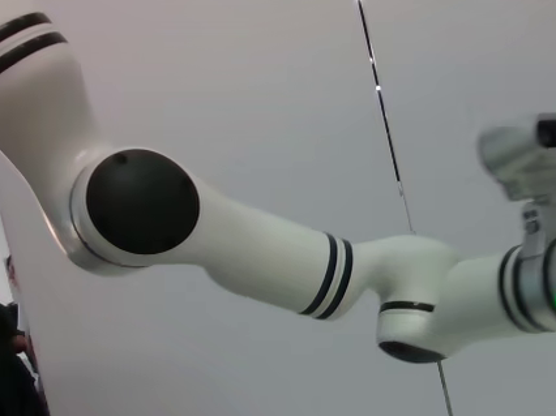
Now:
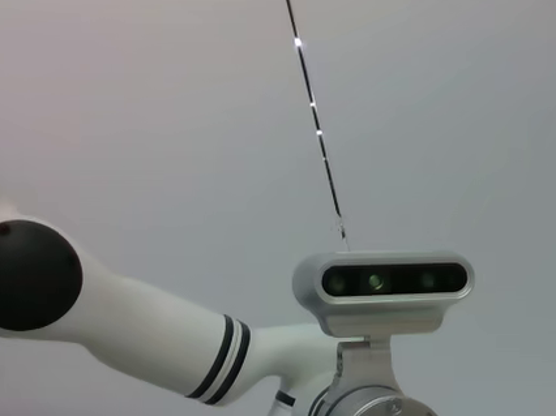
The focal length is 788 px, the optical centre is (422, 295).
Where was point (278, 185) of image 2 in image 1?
[338, 145]
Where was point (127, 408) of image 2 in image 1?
[193, 360]
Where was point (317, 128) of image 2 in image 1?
[376, 83]
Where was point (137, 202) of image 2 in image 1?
[202, 161]
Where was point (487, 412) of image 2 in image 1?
[541, 373]
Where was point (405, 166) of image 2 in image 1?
[464, 126]
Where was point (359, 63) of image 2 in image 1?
[420, 21]
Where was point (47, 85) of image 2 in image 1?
[116, 44]
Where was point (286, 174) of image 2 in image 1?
[346, 133]
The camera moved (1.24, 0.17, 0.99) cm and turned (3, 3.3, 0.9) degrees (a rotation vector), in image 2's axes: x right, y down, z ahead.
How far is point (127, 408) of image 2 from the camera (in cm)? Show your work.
In image 1: (193, 360)
Lens distortion: small
Without the rotation = (193, 360) rotated by (-3, -3.3, -0.9) degrees = (143, 407)
Disparity in x = 143 − 127 = 16 px
Pixels from centre = 143 − 422 = -279 px
Depth = (focal length × move right − pixels from centre × move ahead) / disparity = (788 × 1.24 − (-279) × 0.99) / 16 = (977.12 − (-276.21)) / 16 = 1253.33 / 16 = 78.3 cm
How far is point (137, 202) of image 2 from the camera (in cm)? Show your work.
In image 1: (202, 161)
Lens distortion: small
Without the rotation = (202, 161) rotated by (-3, -3.3, -0.9) degrees = (152, 205)
Disparity in x = 152 − 137 = 15 px
Pixels from centre = 152 − 422 = -270 px
Depth = (focal length × move right − pixels from centre × move ahead) / disparity = (788 × 1.24 − (-270) × 0.99) / 15 = (977.12 − (-267.3)) / 15 = 1244.42 / 15 = 83.0 cm
